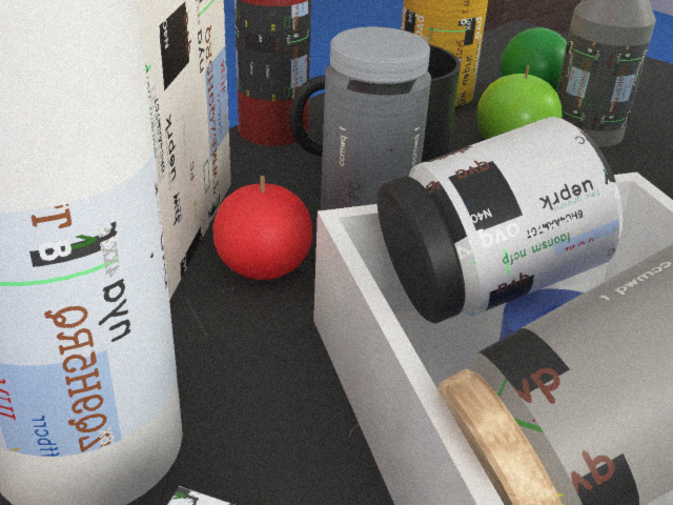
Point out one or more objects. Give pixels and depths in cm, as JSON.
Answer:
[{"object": "jar", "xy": [372, 113], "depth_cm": 44.3}, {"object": "ball", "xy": [535, 54], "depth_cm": 69.3}]

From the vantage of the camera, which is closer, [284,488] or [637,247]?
[284,488]

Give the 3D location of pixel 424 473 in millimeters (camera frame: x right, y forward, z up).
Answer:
(35, 301, -87)

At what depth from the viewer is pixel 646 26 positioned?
0.606 meters

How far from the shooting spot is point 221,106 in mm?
525

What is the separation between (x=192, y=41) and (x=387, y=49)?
4.46 inches

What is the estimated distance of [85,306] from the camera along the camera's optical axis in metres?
0.274

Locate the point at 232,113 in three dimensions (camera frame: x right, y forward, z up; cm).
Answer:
(-30.8, 227.4, 41.4)

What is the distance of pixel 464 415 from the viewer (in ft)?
0.872

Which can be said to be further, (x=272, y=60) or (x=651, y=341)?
(x=272, y=60)

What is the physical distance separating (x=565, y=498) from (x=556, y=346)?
51 millimetres

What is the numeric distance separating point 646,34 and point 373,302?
40.4 centimetres

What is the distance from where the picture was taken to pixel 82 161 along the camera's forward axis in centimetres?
24.6

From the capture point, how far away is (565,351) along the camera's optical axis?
0.265 meters

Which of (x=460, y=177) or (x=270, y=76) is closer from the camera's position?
(x=460, y=177)

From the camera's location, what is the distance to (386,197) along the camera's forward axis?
361 millimetres

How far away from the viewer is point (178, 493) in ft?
0.880

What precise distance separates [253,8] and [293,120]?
92 mm
